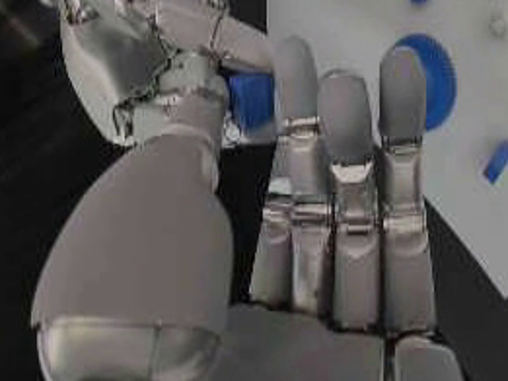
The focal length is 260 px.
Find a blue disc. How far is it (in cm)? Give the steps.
Pixel: (431, 78)
Opposite edges: (417, 33), (447, 120)
Apparent span = √((447 − 417)² + (120 − 33)²) = 92 px
Physical span ≈ 5.5 cm
Depth = focal length × physical span ÷ apparent span = 260 × 5.5 ÷ 92 = 15.5 cm
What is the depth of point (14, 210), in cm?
71.2
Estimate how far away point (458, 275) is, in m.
0.188
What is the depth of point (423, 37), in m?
0.156
